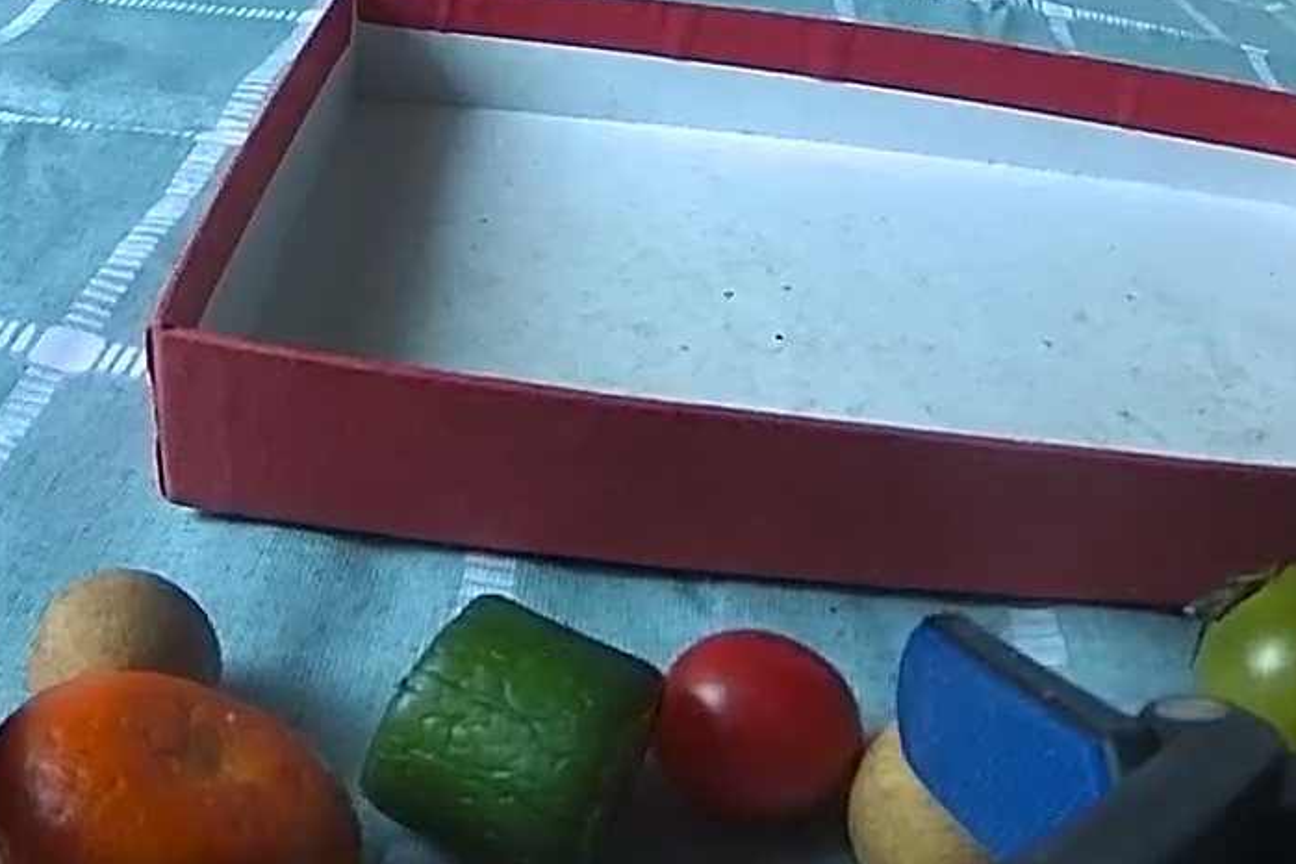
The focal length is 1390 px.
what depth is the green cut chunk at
152 mm
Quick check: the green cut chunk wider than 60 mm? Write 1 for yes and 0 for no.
0
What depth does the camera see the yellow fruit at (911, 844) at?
151 mm
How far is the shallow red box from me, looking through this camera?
294 mm
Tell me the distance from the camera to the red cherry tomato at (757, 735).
164 mm
